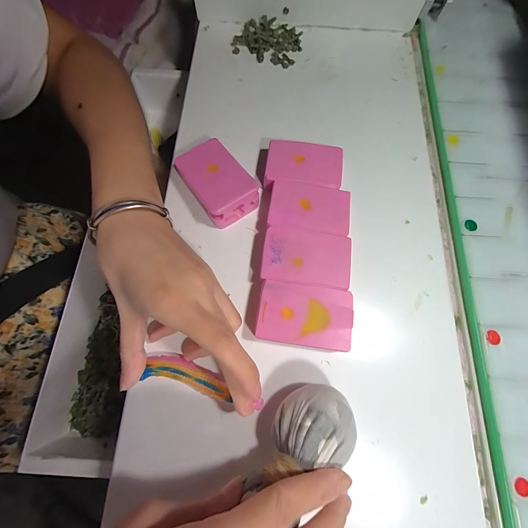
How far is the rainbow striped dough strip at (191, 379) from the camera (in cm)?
18.6
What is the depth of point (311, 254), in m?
0.199
